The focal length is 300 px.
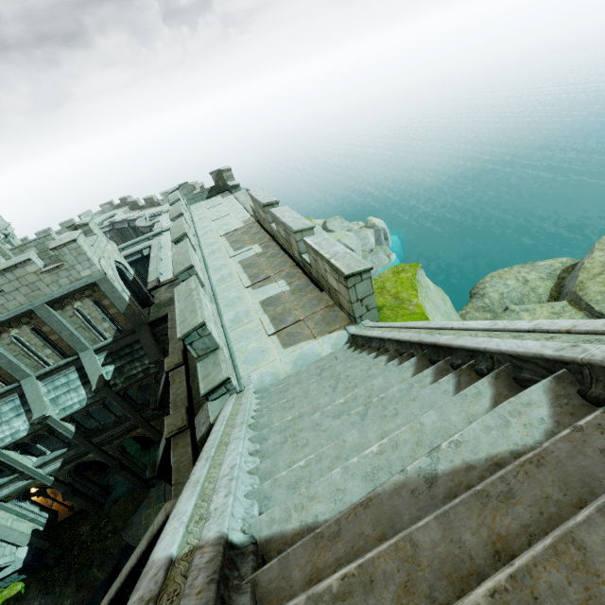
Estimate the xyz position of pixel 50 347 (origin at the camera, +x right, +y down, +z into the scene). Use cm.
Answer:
(-1357, 242, 1630)

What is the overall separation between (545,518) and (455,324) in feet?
8.13

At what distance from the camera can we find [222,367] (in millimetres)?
5984

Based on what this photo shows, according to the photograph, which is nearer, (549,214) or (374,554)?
(374,554)

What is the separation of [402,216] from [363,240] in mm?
31598

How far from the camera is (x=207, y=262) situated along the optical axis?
11672mm

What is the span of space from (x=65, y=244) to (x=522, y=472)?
18.0 metres

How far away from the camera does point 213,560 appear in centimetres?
159

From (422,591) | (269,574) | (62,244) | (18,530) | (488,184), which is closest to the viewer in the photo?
(422,591)

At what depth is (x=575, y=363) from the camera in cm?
180

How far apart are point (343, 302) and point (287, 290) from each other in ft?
7.49

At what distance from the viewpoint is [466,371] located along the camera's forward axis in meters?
2.63

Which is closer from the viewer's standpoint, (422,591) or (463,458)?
(422,591)

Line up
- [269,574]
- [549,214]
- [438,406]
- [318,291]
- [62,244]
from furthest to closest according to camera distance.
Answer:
[549,214], [62,244], [318,291], [438,406], [269,574]

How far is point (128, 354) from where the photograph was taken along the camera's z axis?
57.9 ft

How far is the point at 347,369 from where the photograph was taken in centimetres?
445

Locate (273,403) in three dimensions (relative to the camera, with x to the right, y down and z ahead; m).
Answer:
(-0.44, 1.54, 4.63)

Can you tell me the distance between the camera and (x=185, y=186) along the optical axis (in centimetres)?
1877

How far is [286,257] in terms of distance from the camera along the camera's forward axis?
1006cm

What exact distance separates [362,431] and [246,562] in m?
1.19

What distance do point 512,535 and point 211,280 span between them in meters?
10.0

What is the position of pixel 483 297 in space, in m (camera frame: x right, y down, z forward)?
(7.39, -0.21, 12.35)

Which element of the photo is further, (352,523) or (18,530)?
(18,530)
